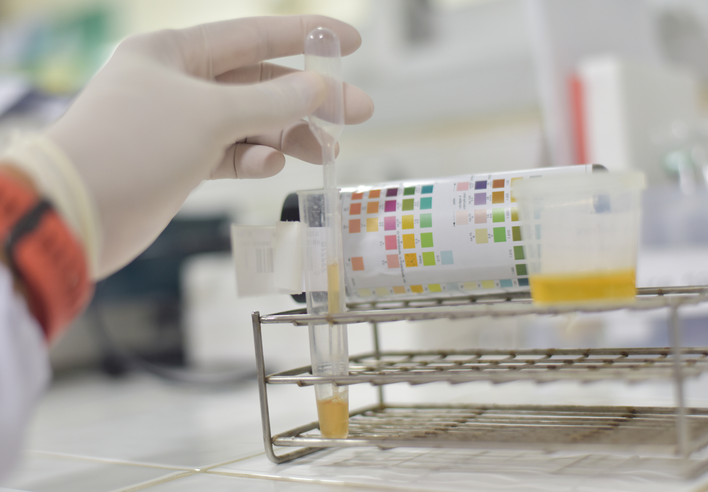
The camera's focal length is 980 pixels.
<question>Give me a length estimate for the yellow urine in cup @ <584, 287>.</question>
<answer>About 4.1 centimetres</answer>
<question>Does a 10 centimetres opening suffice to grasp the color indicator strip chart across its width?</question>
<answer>Yes</answer>
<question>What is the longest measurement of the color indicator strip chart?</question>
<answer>About 11.8 centimetres</answer>
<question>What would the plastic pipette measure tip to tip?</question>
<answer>About 18.2 centimetres</answer>
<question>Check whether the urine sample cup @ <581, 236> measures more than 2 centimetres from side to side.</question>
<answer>Yes</answer>
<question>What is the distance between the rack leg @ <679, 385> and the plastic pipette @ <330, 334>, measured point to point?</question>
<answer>About 14.9 centimetres</answer>
